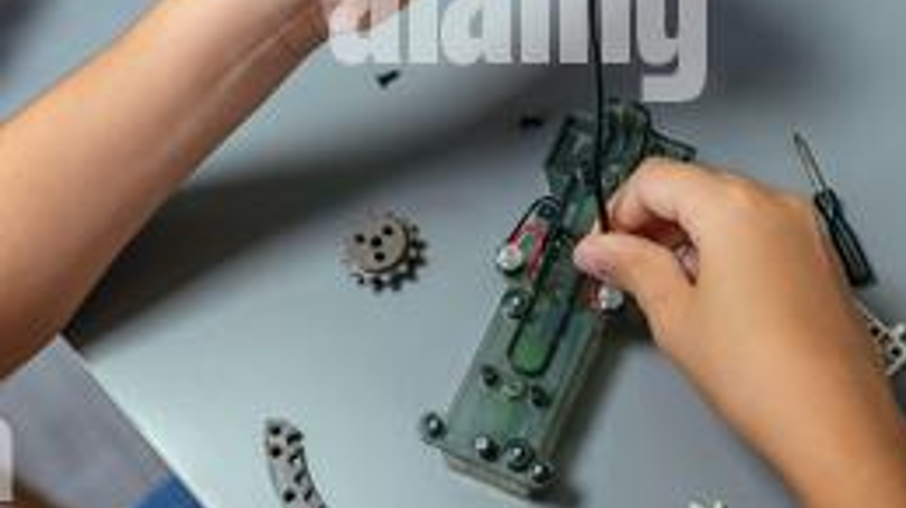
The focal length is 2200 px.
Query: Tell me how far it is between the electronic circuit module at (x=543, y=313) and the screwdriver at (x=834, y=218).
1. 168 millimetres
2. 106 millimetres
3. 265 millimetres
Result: 2
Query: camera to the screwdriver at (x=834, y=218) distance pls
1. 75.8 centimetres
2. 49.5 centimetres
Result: 1
